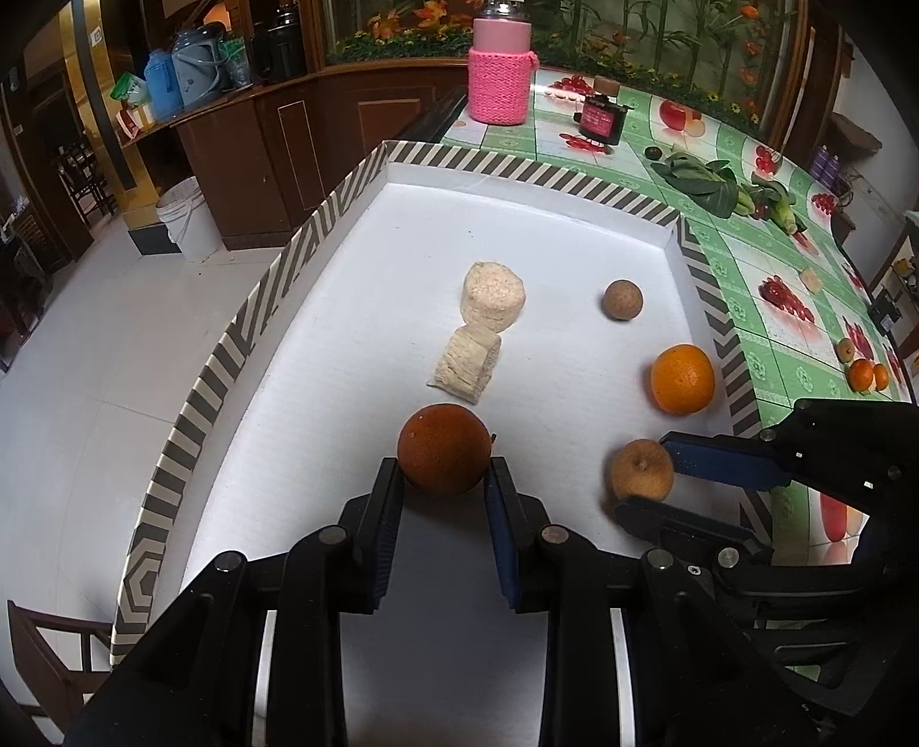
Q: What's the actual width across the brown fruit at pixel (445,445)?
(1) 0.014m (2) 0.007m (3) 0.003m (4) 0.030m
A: 4
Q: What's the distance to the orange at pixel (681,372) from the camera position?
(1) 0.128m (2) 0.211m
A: 1
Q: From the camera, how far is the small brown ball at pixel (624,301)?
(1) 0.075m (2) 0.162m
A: 2
